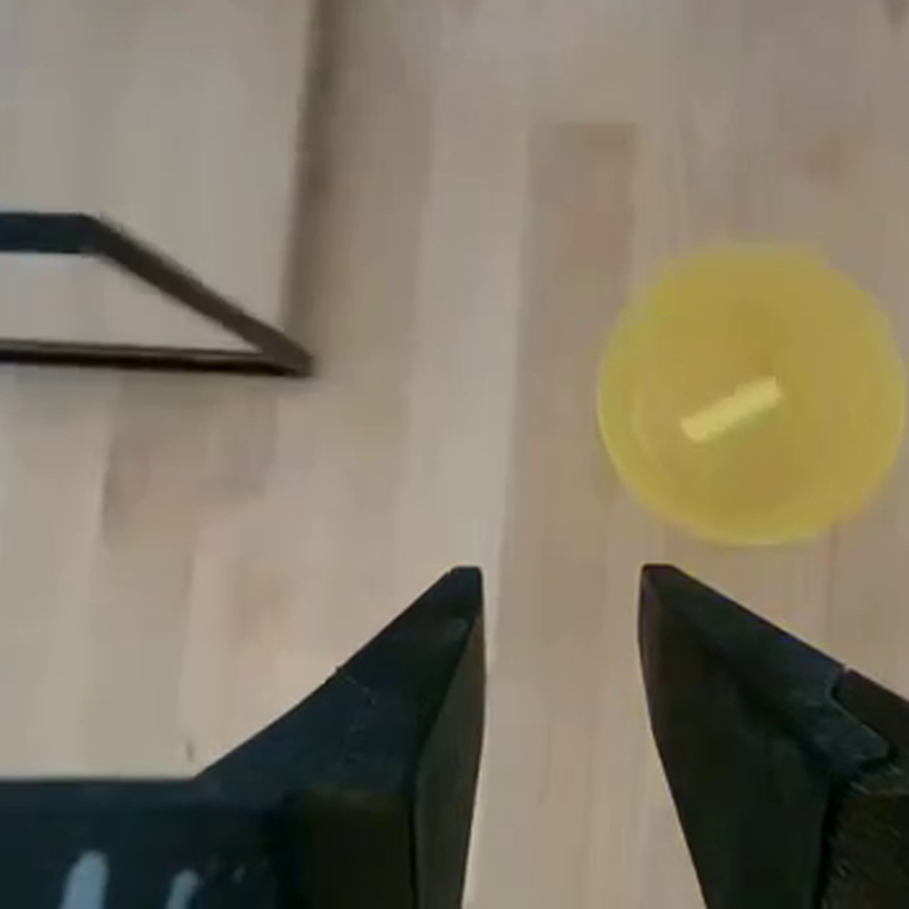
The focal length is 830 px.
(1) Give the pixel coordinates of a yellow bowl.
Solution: column 751, row 393
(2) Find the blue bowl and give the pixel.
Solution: No blue bowl in view, so I can't say.
